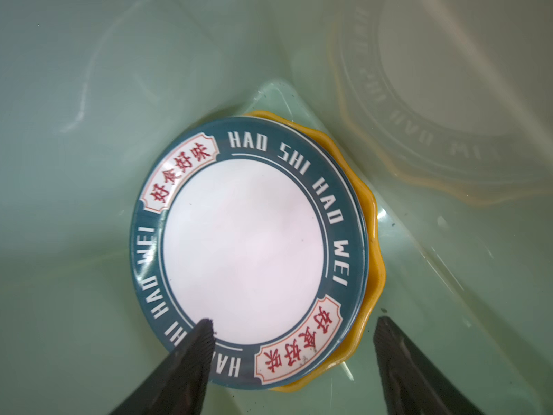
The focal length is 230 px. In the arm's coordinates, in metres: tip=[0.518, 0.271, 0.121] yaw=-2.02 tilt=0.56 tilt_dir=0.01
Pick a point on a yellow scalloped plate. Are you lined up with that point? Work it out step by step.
Yellow scalloped plate: pixel (344, 352)
Spot straight below the gripper: (319, 275)
Gap right in the picture ≈ 0.017 m
Gap up in the picture ≈ -0.047 m
Picture right, in the arm's axes = (cos(yaw), sin(yaw)) = (cos(-2.02), sin(-2.02)) = (-0.434, -0.901)
Picture up, in the arm's axes = (-sin(yaw), cos(yaw)) = (0.901, -0.434)
Move = gap right × picture right + gap up × picture up = 0.017 × (-0.434, -0.901) + (-0.047) × (0.901, -0.434) = (-0.050, 0.005) m
Goal = tip + move = (0.518, 0.271) + (-0.050, 0.005) = (0.468, 0.276) m
Distance to move = √((-0.050)² + 0.005²) = 0.050 m
Lined up (within 0.02 m)? 0.050 ≥ 0.02, so no
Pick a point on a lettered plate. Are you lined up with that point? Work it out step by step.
Lettered plate: pixel (249, 238)
Spot straight below the gripper: (319, 275)
Gap right in the picture ≈ -0.054 m
Gap up in the picture ≈ 0.023 m
Picture right, in the arm's axes = (cos(yaw), sin(yaw)) = (cos(-2.02), sin(-2.02)) = (-0.434, -0.901)
Picture up, in the arm's axes = (-sin(yaw), cos(yaw)) = (0.901, -0.434)
Move = gap right × picture right + gap up × picture up = -0.054 × (-0.434, -0.901) + 0.023 × (0.901, -0.434) = (0.044, 0.039) m
Goal = tip + move = (0.518, 0.271) + (0.044, 0.039) = (0.562, 0.310) m
Distance to move = √(0.044² + 0.039²) = 0.059 m
Lined up (within 0.02 m)? 0.059 ≥ 0.02, so no
